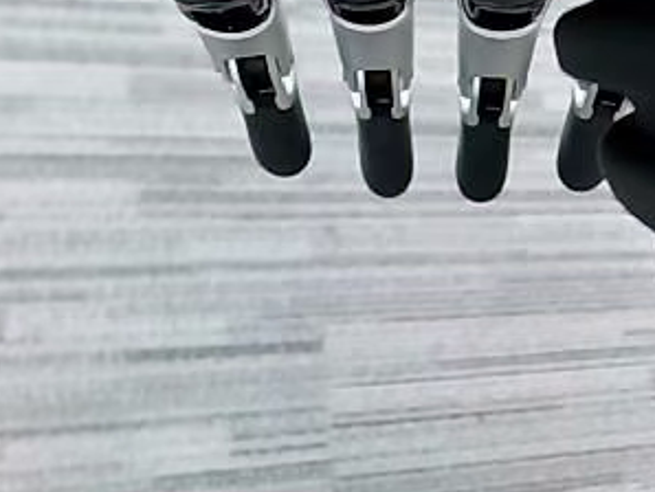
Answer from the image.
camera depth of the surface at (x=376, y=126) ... 180 millimeters
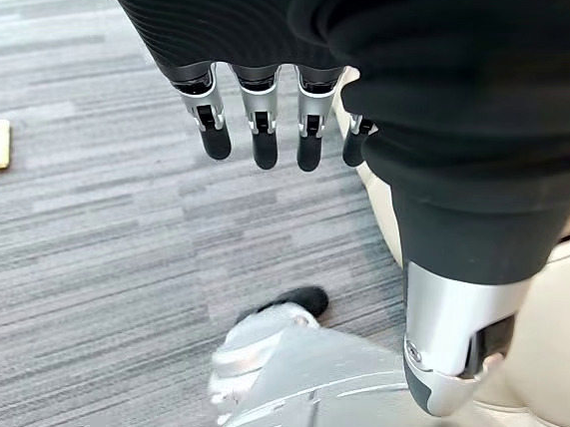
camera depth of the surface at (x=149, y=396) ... 521 millimeters
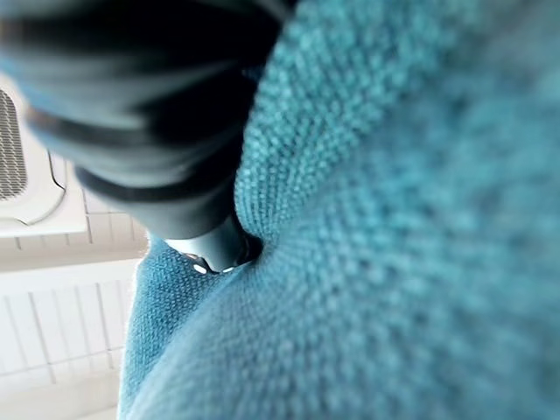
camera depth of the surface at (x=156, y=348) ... 101 millimeters
